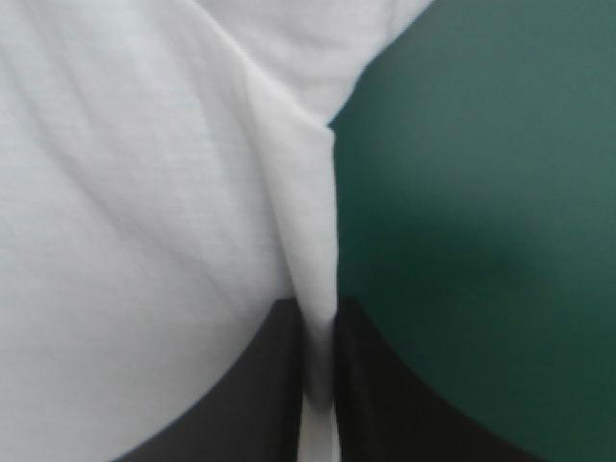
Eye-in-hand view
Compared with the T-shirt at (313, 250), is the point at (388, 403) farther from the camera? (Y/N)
N.
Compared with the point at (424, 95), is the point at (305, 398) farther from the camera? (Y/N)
Y.
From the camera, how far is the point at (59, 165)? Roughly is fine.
~114 mm.
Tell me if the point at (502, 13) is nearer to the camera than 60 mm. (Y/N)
N.
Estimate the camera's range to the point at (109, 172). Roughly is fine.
~112 mm.
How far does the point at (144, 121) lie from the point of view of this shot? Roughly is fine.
~107 mm.
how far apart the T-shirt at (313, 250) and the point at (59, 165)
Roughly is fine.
~64 mm.
